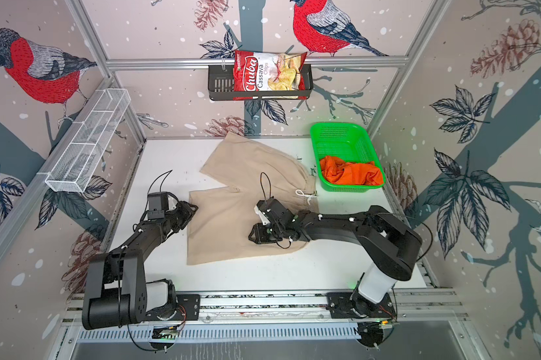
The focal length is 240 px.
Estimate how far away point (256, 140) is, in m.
1.246
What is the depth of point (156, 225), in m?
0.645
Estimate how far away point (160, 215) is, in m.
0.715
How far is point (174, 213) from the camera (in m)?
0.790
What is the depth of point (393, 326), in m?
0.703
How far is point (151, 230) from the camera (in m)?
0.608
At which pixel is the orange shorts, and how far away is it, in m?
(334, 170), 0.969 m
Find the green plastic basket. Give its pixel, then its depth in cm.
(348, 142), 119.4 cm
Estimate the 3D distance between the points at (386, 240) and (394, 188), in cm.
68.0
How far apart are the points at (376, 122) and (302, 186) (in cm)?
52.2
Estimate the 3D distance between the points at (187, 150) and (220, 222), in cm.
43.9
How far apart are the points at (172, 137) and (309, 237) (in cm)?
92.1
